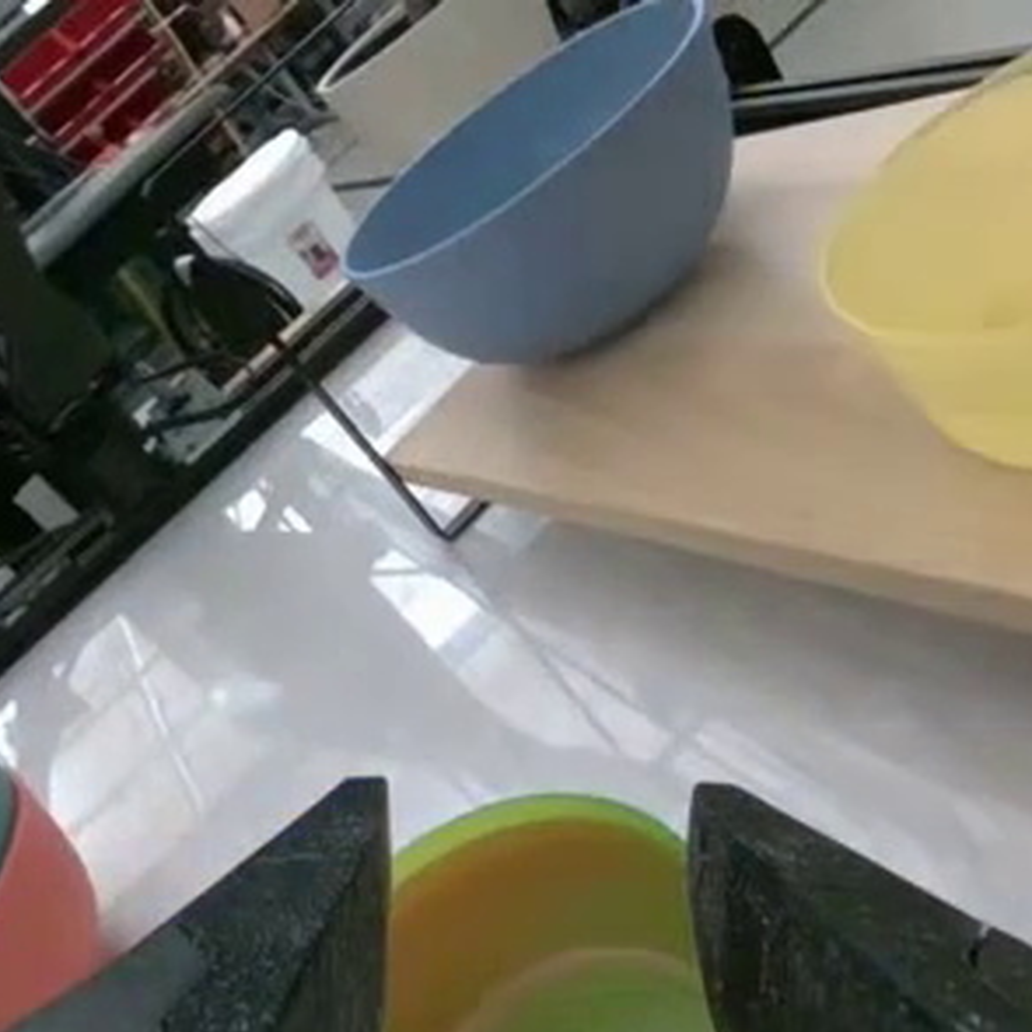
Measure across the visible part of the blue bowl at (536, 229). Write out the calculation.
True size ≈ 12.5 cm
Edges: (417, 330), (723, 74)
Size in pixels = √((723 - 417)² + (330 - 74)²) = 399 px
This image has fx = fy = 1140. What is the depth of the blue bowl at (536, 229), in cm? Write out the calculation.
Distance from the camera = focal length · true size / size in pixels = 1140 · 12.5 / 399 = 35.7 cm
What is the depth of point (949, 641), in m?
0.281
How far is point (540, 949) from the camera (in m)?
0.260
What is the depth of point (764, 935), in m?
0.084
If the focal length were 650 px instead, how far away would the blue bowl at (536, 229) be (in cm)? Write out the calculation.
Distance from the camera = focal length · true size / size in pixels = 650 · 12.5 / 399 = 20.4 cm
